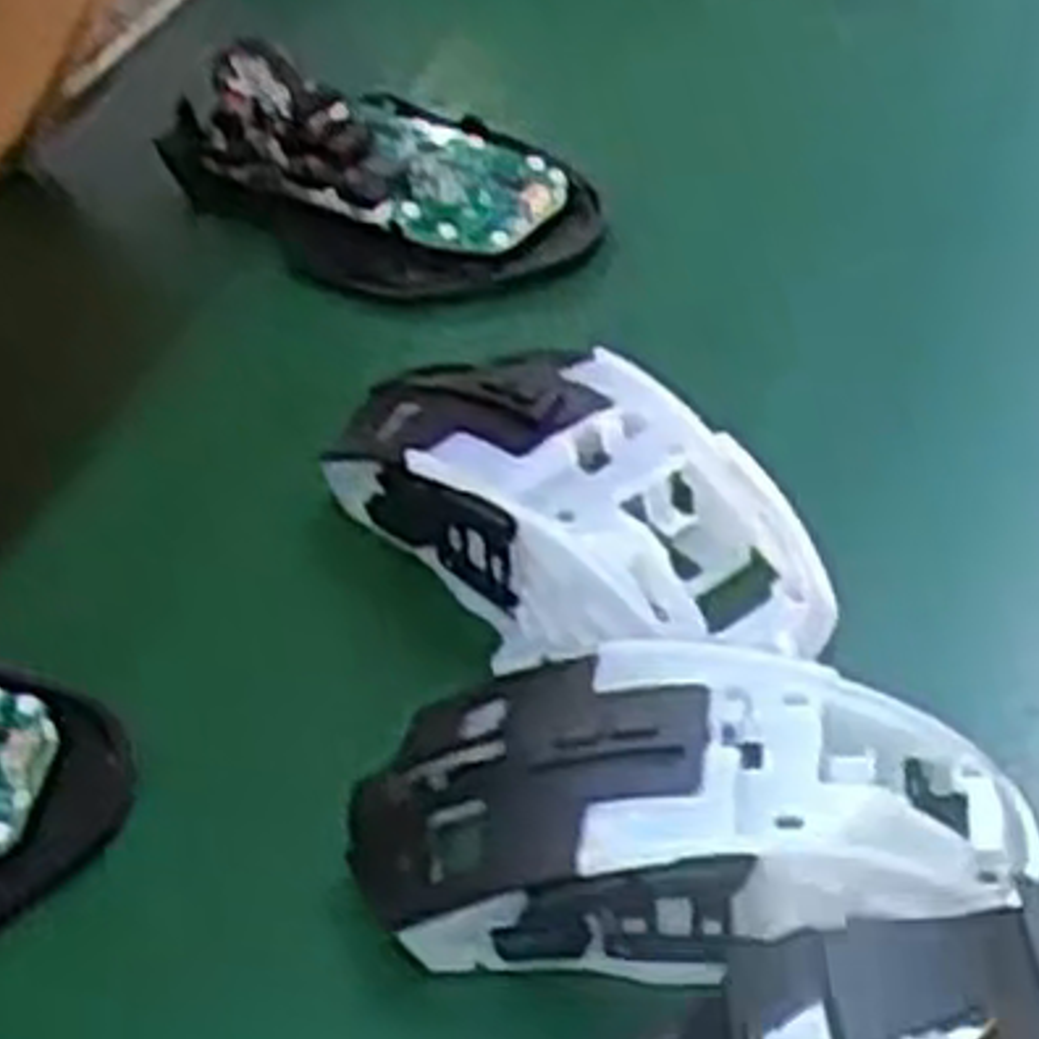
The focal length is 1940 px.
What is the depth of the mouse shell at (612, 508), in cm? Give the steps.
Edges: (348, 517), (787, 498)
Real size ≈ 8.8 cm
Size in the image = sqrt((787 - 348)^2 + (517 - 498)^2) = 439 px
Depth = focal length * real size / size in the image = 1940 * 8.8 / 439 = 38.9 cm
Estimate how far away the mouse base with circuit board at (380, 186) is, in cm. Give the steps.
Edges: (177, 99), (596, 252)
Real size ≈ 11.3 cm
Size in the image = sqrt((596 - 177)^2 + (252 - 99)^2) = 446 px
Depth = focal length * real size / size in the image = 1940 * 11.3 / 446 = 49.2 cm
